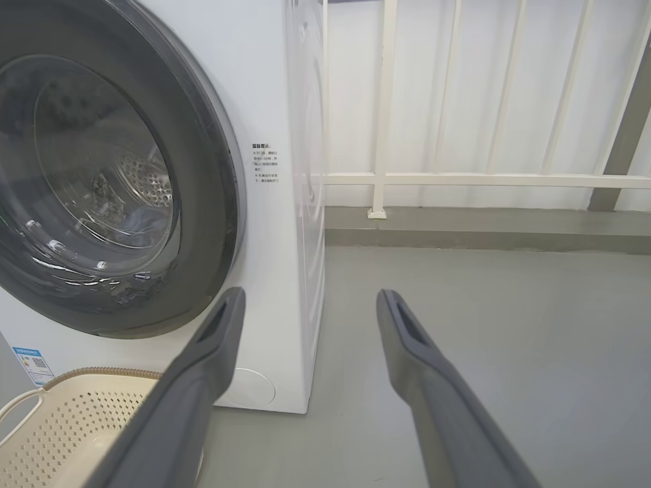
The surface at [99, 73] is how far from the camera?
roughly 353 millimeters

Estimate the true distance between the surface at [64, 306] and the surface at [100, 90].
roughly 321 millimeters

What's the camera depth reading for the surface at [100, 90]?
roughly 391 millimeters

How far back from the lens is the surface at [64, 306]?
roughly 471 millimeters

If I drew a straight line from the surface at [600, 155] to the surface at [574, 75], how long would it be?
roughly 310 millimeters

